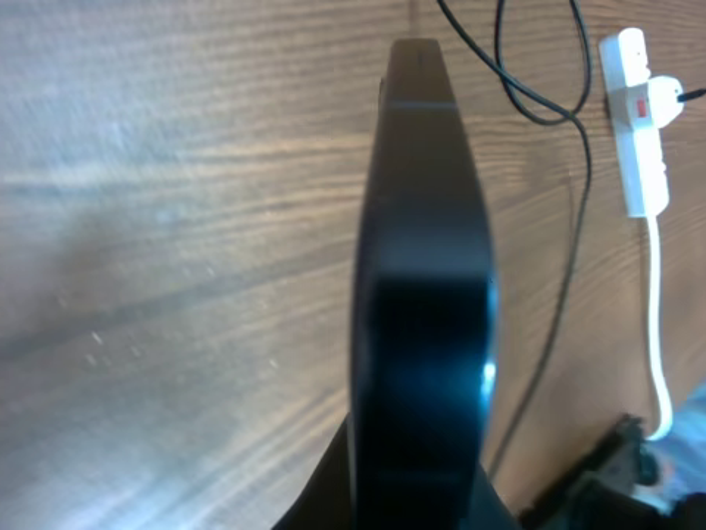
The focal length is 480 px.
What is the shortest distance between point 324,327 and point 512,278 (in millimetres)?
197

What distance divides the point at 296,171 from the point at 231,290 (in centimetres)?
8.4

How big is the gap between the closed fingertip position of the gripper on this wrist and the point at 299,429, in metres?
0.229

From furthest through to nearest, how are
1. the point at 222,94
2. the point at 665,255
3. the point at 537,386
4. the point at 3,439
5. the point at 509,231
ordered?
the point at 665,255
the point at 537,386
the point at 509,231
the point at 222,94
the point at 3,439

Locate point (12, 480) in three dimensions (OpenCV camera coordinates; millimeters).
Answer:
(-157, 99, 228)

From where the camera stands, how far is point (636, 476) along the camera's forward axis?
1.668 ft

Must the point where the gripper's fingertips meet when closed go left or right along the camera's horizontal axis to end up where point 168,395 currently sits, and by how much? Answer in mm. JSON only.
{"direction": "left", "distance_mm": 105}

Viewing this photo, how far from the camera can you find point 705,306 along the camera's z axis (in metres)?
0.676

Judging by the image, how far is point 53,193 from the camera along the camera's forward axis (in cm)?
23.5

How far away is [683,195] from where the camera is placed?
2.042ft

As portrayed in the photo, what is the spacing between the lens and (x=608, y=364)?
1.719 ft

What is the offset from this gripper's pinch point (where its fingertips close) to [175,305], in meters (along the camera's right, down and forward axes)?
(-0.101, -0.012, 0.171)

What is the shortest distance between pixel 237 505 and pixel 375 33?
322 mm

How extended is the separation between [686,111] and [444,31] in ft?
1.508

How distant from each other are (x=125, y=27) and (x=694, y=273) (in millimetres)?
737

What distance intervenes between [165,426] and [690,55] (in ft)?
2.543

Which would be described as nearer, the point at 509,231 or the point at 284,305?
the point at 284,305

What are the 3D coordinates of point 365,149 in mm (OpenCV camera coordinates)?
(9, -80, 334)

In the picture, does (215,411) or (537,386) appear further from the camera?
(537,386)

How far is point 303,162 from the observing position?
0.307m

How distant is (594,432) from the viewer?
1.675ft

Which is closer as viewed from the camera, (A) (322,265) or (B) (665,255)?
(A) (322,265)

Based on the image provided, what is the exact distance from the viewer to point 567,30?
18.33 inches

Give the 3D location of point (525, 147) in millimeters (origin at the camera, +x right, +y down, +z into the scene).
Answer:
(160, -108, 432)

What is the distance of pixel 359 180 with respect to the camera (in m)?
0.331

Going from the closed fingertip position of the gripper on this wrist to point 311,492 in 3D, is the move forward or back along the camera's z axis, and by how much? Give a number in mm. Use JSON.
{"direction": "back", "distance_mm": 31}

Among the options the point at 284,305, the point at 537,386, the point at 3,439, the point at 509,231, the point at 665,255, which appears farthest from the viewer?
the point at 665,255
